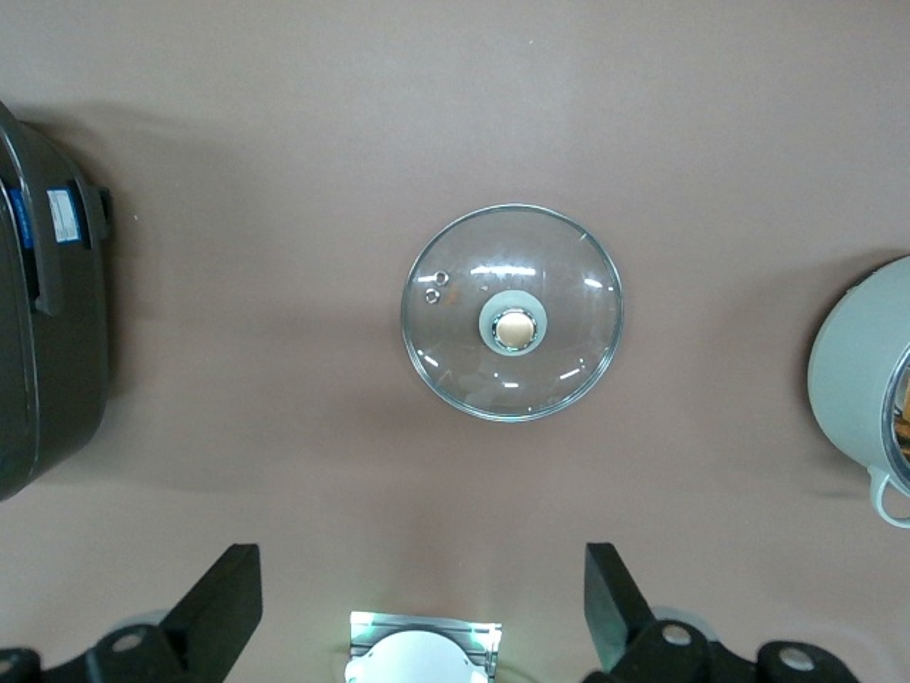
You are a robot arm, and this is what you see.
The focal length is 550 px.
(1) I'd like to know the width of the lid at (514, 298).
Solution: 23.8 cm
